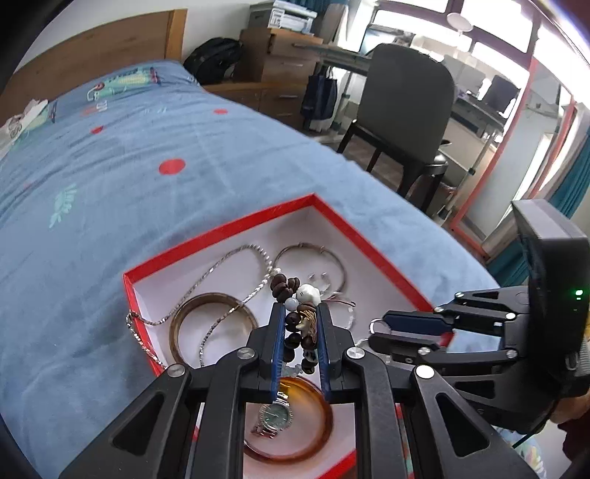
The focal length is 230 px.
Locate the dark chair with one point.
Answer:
[409, 110]
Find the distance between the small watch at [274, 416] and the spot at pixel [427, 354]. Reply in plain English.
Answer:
Around 10.5 cm, point to point.
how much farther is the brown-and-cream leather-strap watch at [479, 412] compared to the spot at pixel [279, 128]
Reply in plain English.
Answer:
I can't find the brown-and-cream leather-strap watch in this picture.
